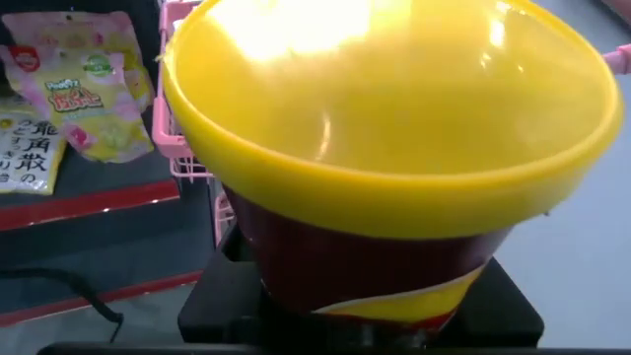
Q: Which object has the greater depth, the spot at [19, 277] or the spot at [146, 25]?
A: spot at [19, 277]
Q: Range to the spot at [56, 29]? (Unit: millimetres) Roughly is fine.
A: 513
Q: By how much does the camera's distance to the spot at [108, 224] exceed its distance to the spot at [37, 88]? (Unit: millimetres) Roughly is fine.
A: 443
